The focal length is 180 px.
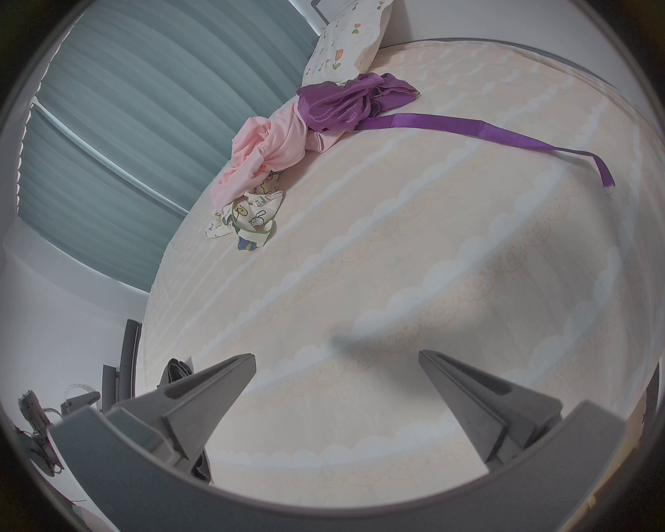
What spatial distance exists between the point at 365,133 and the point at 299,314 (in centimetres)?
25.4

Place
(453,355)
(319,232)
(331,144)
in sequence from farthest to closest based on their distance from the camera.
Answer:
1. (331,144)
2. (319,232)
3. (453,355)

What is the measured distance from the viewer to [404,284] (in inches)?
4.61

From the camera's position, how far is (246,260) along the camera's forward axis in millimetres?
247

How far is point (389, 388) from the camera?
9.5cm

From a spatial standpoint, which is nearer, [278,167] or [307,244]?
[307,244]

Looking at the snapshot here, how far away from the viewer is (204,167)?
3.843 ft

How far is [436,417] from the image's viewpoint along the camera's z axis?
0.07 metres

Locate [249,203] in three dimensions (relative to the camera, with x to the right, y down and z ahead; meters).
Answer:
(-0.119, -0.091, 0.239)

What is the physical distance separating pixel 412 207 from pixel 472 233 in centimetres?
5.2

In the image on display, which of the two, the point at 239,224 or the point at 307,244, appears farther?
the point at 239,224

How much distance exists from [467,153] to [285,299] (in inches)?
8.76

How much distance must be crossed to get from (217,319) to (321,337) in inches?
7.59

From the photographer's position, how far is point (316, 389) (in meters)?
0.12

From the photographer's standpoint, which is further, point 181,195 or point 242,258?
point 181,195

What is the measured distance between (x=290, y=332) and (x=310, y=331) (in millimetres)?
23

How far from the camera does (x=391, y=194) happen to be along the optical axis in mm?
152

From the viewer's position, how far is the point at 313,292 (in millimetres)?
158

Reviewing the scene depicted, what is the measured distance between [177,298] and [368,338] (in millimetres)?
560

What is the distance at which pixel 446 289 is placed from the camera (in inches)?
3.94

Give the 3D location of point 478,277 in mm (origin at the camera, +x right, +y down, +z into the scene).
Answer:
(90, 6, 91)

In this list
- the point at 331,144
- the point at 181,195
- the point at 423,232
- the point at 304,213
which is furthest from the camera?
the point at 181,195

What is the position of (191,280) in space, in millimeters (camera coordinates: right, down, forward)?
(-351, 34, 379)
